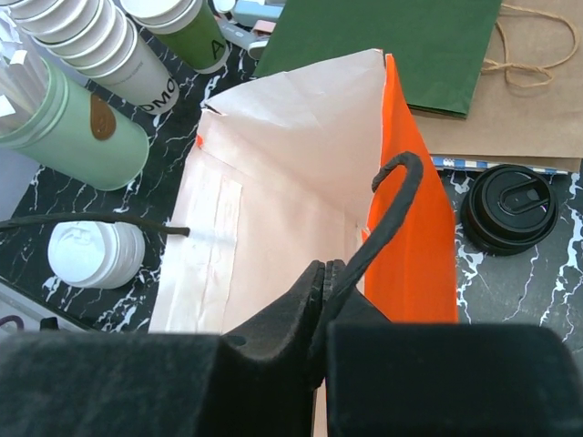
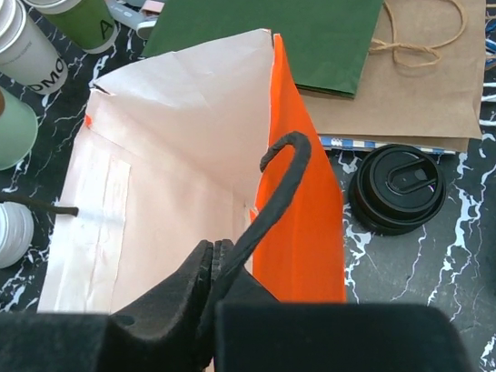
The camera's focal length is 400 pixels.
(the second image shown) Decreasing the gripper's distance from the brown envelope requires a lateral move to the right.
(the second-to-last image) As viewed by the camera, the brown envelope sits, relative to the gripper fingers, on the right.
